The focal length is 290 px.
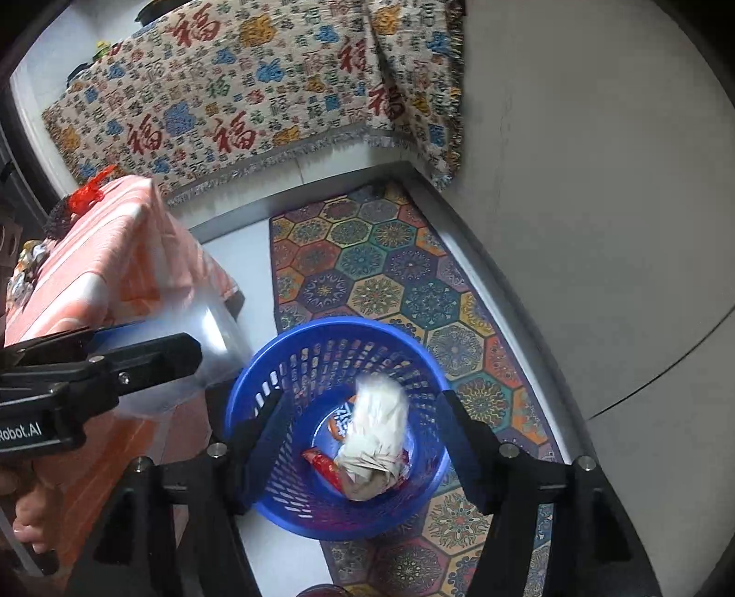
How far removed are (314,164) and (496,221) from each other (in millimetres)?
570

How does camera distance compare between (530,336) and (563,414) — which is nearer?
(563,414)

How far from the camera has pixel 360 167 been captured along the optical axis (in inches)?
33.89

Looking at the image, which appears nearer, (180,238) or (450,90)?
(180,238)

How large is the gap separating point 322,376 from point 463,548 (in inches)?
15.40

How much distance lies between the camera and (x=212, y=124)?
1.891ft

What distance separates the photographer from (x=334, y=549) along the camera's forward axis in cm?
34.7

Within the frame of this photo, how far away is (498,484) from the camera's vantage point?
0.199 feet

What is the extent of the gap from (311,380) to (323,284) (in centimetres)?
33.8

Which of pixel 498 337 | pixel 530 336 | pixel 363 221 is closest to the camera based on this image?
pixel 530 336

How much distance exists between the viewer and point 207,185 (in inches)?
28.12

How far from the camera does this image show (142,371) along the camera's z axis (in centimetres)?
7.8

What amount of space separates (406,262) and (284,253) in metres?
0.351

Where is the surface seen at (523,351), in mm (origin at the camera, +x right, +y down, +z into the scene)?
(329, 106, 530)

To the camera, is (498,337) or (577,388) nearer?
(577,388)

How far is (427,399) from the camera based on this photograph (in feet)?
1.081

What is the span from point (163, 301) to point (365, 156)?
74.2 cm

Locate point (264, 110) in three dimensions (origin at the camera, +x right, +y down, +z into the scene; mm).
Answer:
(-266, -505, 602)

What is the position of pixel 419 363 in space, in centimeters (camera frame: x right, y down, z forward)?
(5.8, 7.2, 30.9)

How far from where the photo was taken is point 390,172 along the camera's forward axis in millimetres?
913

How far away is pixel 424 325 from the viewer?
605mm

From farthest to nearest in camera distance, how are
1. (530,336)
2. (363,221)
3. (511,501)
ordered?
(363,221) > (530,336) > (511,501)

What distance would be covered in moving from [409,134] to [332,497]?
0.803 m
